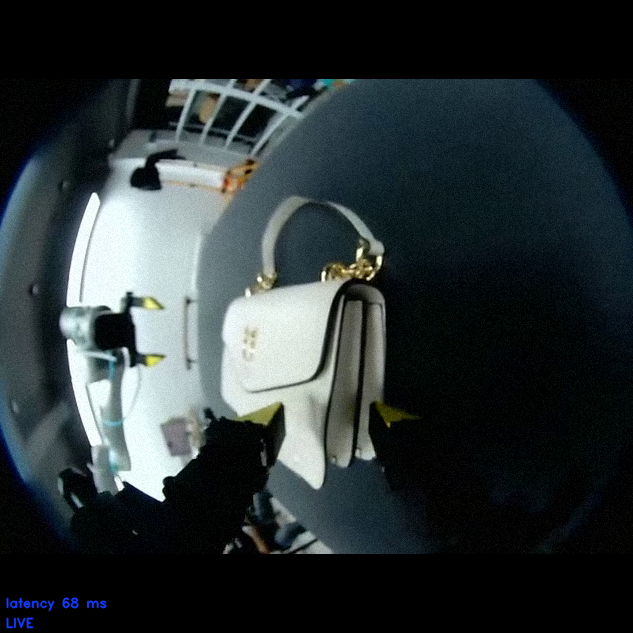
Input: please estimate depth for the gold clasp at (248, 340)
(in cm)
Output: 17.4
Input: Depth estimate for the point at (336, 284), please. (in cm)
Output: 11.5
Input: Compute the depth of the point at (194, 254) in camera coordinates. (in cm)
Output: 213.4
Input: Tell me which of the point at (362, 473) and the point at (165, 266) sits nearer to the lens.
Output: point at (362, 473)
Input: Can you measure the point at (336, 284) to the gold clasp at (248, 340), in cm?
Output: 10.0
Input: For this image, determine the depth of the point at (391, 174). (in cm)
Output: 12.8
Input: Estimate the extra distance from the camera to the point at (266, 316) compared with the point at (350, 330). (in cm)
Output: 3.7
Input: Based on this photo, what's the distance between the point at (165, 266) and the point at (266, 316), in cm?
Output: 260.3
